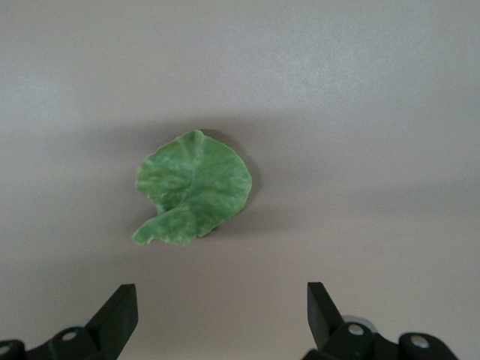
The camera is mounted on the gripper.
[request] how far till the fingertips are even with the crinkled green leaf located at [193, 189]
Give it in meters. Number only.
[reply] 0.146
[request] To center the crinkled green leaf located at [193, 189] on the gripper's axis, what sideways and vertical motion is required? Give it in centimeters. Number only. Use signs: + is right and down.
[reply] -3.8, -3.5
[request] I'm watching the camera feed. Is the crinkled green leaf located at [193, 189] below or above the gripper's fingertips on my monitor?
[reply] above
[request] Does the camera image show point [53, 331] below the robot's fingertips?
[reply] yes
